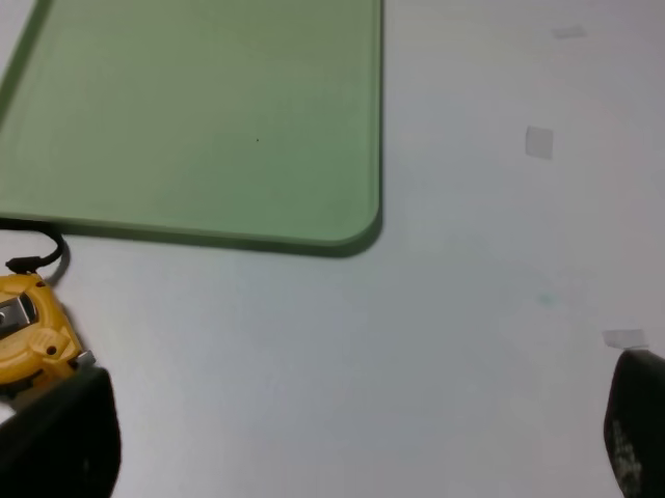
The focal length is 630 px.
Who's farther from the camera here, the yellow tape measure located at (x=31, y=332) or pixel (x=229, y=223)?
pixel (x=229, y=223)
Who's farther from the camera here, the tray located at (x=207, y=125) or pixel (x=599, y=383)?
tray located at (x=207, y=125)
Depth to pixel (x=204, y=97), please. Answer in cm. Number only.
47.4
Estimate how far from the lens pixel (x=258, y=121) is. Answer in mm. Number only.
466
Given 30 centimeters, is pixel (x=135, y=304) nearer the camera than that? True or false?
False
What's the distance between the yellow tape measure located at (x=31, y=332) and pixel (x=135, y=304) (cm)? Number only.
5.8
